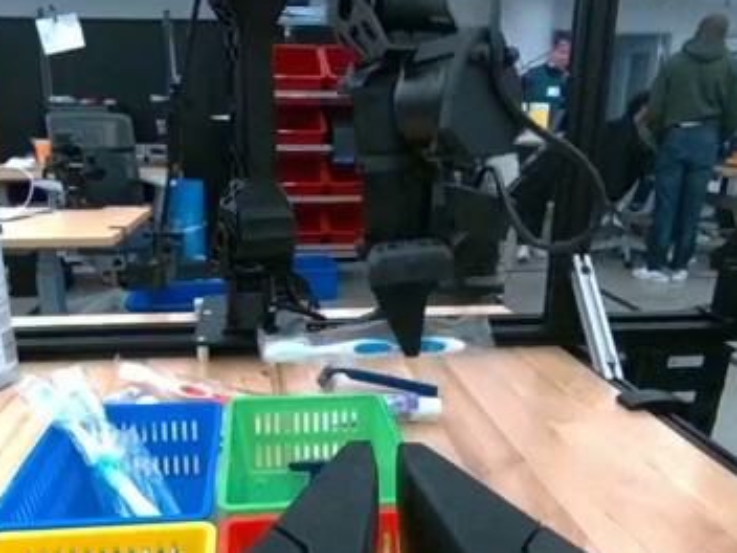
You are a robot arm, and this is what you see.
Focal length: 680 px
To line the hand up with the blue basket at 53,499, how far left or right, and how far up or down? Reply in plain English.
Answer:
Lining up the fingers on the blue basket at 53,499 means moving them 0.171 meters left and 0.156 meters down.
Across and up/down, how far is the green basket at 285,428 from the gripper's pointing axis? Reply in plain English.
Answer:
The sideways and vertical offset from the gripper's axis to the green basket at 285,428 is 0.041 meters left and 0.159 meters down.
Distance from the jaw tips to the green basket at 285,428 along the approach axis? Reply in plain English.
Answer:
Along the tool axis, the green basket at 285,428 sits beyond the tool tip by 0.352 meters.
